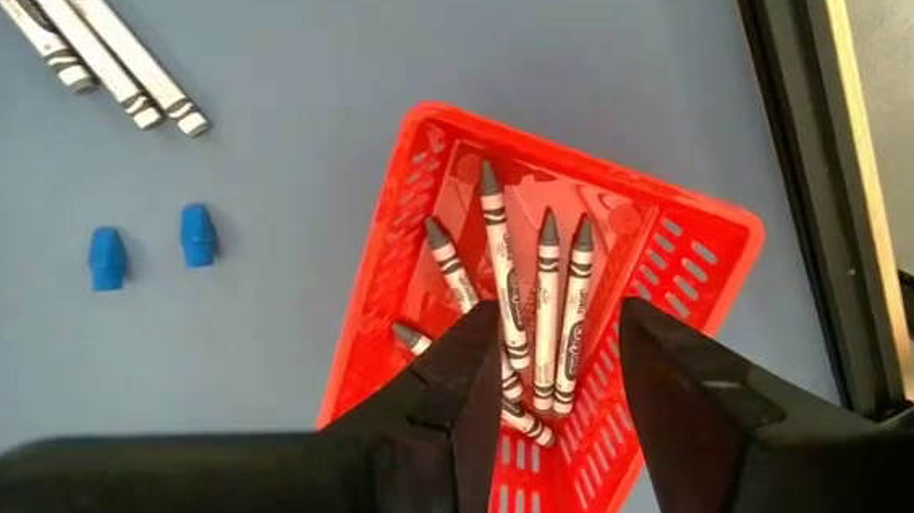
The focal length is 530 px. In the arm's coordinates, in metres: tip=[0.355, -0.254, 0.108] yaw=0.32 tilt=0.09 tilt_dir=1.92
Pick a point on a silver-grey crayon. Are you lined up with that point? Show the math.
Silver-grey crayon: pixel (26, 15)
Where the gripper would land: (539, 219)
Gap right in the image: about -0.178 m
Gap up in the image: about 0.074 m
Image right, in the arm's axes = (cos(yaw), sin(yaw)) = (cos(0.32), sin(0.32)) = (0.949, 0.315)
Image up, in the arm's axes = (-sin(yaw), cos(yaw)) = (-0.315, 0.949)
Move = gap right * image right + gap up * image up = -0.178 * (0.949, 0.315) + 0.074 * (-0.315, 0.949) = (-0.192, 0.014) m
Target = tip + move = (0.355, -0.254) + (-0.192, 0.014) = (0.163, -0.240) m
Distance to move = sqrt((-0.192)^2 + 0.014^2) = 0.193 m
Lined up (within 0.02 m)? 0.193 >= 0.02, so no
